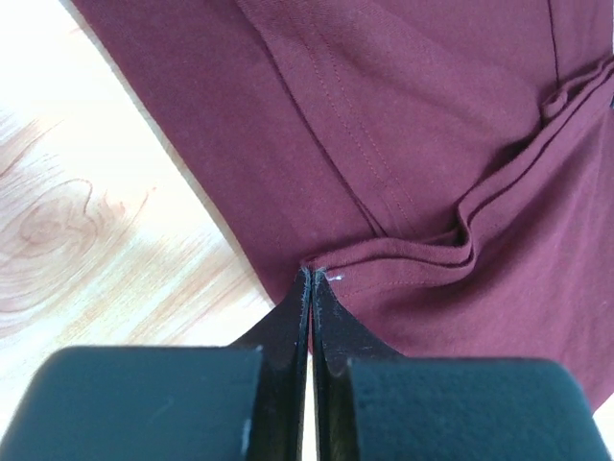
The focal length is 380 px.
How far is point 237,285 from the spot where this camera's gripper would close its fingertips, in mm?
30

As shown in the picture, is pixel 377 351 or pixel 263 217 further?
pixel 263 217

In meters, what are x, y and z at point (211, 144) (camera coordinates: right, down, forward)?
(-0.037, -0.032, 0.137)

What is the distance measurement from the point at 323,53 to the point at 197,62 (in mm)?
48

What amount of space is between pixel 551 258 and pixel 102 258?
0.746 feet

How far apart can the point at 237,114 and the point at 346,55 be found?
0.162 ft

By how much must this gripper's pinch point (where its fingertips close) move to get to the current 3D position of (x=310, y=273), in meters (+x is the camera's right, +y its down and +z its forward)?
(0.000, -0.004, 0.002)

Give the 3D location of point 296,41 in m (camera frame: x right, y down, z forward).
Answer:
(-0.006, -0.072, 0.140)

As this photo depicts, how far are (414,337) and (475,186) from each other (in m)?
0.083

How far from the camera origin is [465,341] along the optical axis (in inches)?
7.64

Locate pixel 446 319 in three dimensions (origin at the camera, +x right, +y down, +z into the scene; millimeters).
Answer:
(66, 42, 184)

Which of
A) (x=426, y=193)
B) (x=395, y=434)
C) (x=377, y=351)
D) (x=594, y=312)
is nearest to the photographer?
(x=395, y=434)

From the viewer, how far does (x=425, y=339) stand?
184mm

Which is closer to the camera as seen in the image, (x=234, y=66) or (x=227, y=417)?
(x=227, y=417)

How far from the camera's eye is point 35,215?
118 millimetres

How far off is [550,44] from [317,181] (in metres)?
0.158

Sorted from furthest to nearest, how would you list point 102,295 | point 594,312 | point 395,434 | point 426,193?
1. point 594,312
2. point 426,193
3. point 102,295
4. point 395,434

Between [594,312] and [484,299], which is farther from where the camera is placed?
[594,312]

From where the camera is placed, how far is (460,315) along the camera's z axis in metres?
0.185

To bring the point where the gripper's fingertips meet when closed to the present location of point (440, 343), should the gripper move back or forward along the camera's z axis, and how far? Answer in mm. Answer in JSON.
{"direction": "forward", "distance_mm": 38}

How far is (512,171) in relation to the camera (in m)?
0.198

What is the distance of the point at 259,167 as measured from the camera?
0.146m

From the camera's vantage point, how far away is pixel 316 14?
134 mm

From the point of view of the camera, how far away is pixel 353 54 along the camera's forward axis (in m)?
0.146

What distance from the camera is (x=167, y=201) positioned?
135mm

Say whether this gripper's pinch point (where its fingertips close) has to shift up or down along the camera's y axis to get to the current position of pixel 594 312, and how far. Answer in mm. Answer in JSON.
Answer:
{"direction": "down", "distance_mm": 34}
